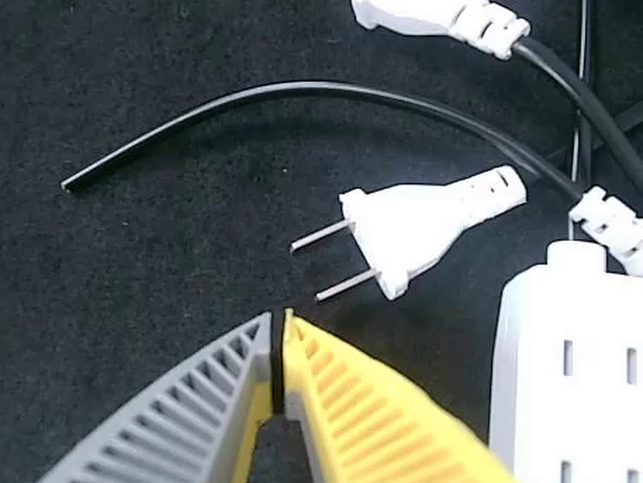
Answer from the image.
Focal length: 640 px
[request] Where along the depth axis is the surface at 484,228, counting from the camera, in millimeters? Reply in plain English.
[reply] Measured from the camera, the surface at 484,228 is 146 mm away.
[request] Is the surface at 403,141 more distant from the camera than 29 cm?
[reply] No
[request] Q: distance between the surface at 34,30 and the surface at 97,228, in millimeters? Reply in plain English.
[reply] From the surface at 34,30 to the surface at 97,228 it is 55 mm.
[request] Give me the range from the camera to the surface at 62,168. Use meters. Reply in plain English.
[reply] The distance from the camera to the surface at 62,168 is 0.155 m.
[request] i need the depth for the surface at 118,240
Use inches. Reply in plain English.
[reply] From where the picture was taken, the surface at 118,240 is about 5.9 in away.
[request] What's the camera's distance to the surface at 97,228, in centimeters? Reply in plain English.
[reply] The surface at 97,228 sits 15.2 cm from the camera.
